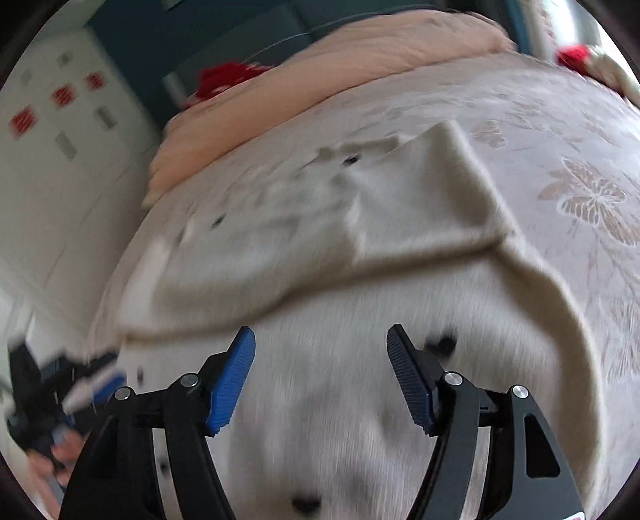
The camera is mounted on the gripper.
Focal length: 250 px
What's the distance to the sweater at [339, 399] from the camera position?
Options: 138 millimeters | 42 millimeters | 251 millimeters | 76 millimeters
138 millimeters
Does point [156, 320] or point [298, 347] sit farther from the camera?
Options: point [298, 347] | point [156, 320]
point [156, 320]
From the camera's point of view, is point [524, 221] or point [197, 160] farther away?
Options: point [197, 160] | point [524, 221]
point [197, 160]
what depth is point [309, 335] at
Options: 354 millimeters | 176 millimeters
176 millimeters
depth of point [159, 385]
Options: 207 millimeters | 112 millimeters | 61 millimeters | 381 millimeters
207 millimeters
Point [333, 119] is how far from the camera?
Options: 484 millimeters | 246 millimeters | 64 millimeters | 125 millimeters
484 millimeters
